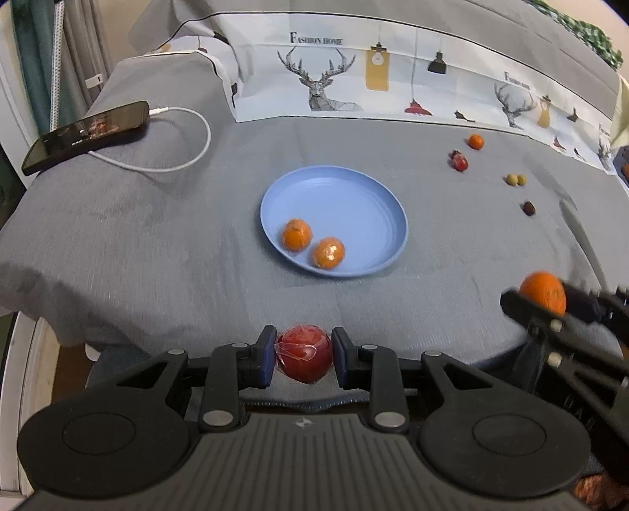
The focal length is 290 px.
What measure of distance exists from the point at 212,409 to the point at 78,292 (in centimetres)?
19.1

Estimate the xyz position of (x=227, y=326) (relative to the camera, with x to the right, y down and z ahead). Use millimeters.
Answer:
(-76, 61, 270)

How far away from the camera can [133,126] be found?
24.5 cm

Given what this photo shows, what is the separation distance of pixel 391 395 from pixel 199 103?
0.448 metres

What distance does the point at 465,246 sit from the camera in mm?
406

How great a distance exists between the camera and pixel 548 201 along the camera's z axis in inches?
19.50

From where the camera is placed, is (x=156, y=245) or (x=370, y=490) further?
(x=156, y=245)

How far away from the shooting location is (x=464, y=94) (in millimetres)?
644

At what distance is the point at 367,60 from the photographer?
59.2 centimetres

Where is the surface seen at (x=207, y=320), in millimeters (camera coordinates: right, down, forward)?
(-87, 51, 243)

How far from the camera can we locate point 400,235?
0.384 meters

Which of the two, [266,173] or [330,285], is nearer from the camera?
[330,285]

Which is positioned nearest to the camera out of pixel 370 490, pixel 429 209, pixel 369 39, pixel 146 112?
pixel 370 490

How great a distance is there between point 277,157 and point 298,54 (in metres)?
0.319

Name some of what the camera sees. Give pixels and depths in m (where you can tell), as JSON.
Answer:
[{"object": "orange", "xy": [543, 292], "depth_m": 0.131}, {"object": "blue plate", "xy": [346, 201], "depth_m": 0.428}, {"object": "black phone", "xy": [86, 134], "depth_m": 0.233}, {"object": "white charging cable", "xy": [206, 145]}, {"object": "red plastic-wrapped fruit", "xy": [304, 359], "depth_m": 0.127}]

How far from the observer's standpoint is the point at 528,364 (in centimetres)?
28.9

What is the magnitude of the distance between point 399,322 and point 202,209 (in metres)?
0.278

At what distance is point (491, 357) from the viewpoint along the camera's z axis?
31.4 centimetres
